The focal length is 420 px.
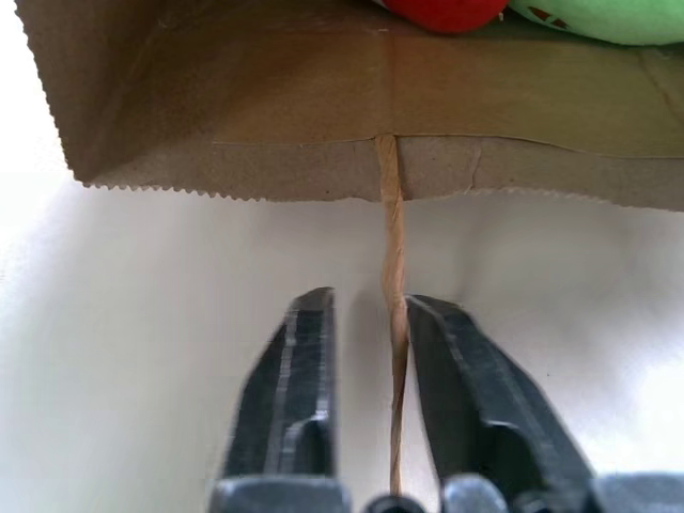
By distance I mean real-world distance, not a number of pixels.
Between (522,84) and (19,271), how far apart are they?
0.163 meters

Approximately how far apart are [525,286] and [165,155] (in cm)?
10.7

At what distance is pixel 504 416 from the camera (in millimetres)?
62

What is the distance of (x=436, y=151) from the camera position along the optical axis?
10.6 centimetres

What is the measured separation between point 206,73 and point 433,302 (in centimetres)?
8.5

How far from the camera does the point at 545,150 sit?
0.354 ft

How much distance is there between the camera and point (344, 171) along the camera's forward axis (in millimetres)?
109

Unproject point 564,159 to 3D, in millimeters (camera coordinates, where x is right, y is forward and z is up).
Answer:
(59, 108, 25)

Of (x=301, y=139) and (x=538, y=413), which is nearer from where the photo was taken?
(x=538, y=413)

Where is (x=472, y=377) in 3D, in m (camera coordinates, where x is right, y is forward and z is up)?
(0.022, 0.067, -0.019)

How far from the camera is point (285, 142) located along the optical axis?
0.346 feet

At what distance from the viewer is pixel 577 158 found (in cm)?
10.9

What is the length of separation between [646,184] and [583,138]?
20mm

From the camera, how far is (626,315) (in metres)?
0.116

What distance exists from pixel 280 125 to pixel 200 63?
0.100ft

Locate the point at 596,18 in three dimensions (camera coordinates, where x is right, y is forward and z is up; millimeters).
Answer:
(75, 119, 68)

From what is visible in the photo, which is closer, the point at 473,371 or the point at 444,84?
the point at 473,371

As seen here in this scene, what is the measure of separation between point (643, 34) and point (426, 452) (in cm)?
13.0

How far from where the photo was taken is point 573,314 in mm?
117

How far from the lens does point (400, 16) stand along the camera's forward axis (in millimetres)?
123
